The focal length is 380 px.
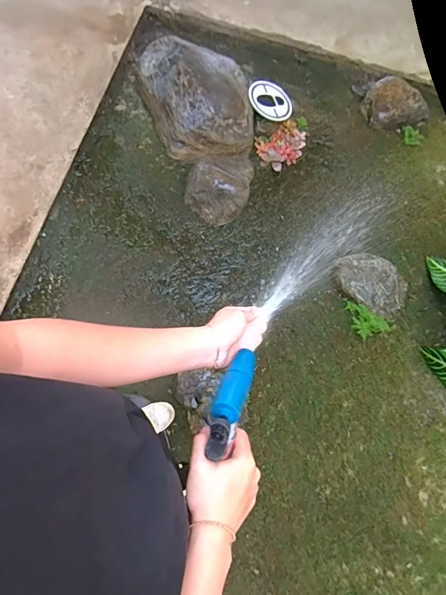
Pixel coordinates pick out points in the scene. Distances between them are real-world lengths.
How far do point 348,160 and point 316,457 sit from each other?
105.1 centimetres

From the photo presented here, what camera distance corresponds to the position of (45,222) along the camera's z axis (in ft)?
4.343

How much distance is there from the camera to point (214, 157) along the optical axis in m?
1.389

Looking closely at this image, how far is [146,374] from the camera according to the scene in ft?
1.311

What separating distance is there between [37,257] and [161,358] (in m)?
1.093

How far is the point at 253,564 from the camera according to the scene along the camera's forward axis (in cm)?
104.4

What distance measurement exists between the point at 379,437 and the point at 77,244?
1123mm

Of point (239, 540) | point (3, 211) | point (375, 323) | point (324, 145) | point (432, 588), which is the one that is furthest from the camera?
point (324, 145)

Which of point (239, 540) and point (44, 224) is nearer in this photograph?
point (239, 540)

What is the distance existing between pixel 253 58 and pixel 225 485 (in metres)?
1.711

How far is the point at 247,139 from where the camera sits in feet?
4.594

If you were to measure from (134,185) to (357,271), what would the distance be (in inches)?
33.00

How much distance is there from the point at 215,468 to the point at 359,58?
176.4cm

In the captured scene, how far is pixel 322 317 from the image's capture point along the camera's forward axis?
123.4 cm

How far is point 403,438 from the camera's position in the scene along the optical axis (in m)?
1.013

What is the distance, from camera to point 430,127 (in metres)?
1.490

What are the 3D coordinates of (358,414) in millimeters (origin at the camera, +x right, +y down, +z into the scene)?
(377, 323, 1067)

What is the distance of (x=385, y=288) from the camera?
3.955 feet

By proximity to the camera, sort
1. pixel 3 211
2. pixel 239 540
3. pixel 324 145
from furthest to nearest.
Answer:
pixel 324 145
pixel 3 211
pixel 239 540

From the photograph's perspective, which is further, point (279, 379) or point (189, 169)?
point (189, 169)

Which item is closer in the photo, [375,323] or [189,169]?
[375,323]

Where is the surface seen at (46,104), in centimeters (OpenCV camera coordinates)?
(-67.0, -73.0, 145.5)

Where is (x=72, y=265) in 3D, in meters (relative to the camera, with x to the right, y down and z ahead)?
(-0.513, -0.108, 1.312)
